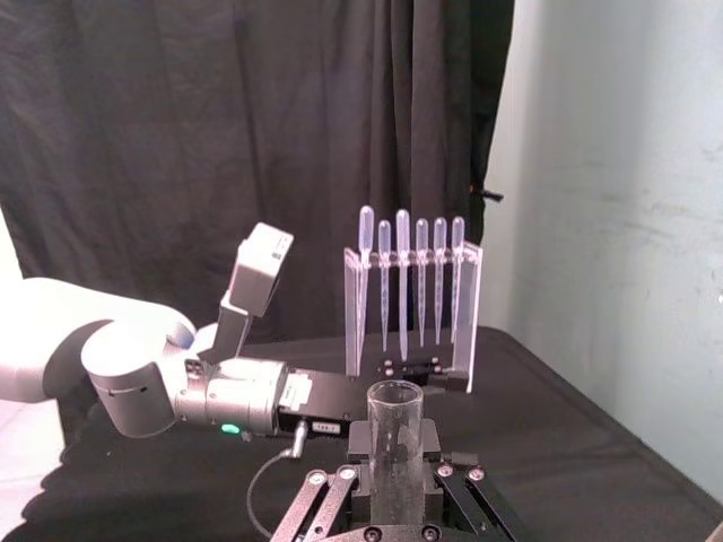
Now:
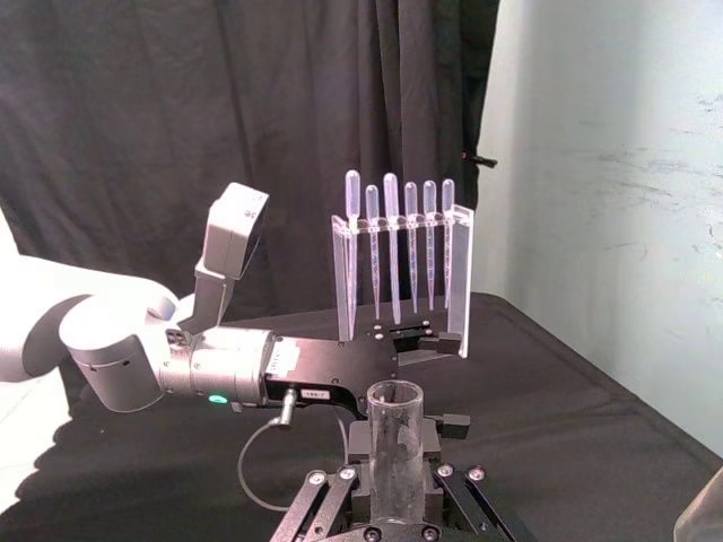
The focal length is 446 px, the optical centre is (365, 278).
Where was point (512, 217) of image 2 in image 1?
[516, 250]
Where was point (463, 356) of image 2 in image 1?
[468, 391]
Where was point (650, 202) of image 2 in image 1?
[653, 244]
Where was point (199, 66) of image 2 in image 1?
[217, 93]
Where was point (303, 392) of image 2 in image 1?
[314, 425]
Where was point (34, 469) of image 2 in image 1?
[40, 489]
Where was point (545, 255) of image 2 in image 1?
[548, 290]
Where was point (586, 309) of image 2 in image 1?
[588, 346]
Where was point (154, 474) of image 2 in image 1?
[159, 500]
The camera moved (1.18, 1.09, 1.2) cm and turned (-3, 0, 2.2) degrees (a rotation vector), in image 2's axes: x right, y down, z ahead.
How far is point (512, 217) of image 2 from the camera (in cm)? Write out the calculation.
Same point in image 1: (516, 250)
Lens distortion: small
Corrected for the turn = (516, 250) rotated by (3, 0, -2.2) degrees = (515, 221)
Shift in y = 221 - 217 = 4 px, too small to triangulate
Depth by eye ≈ 122.6 cm
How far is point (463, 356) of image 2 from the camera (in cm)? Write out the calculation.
Same point in image 1: (468, 391)
Lens distortion: small
Corrected for the turn = (468, 391) rotated by (3, 0, -2.2) degrees = (471, 362)
Shift in x = 471 - 463 = 8 px, too small to triangulate
Depth by eye ≈ 55.4 cm
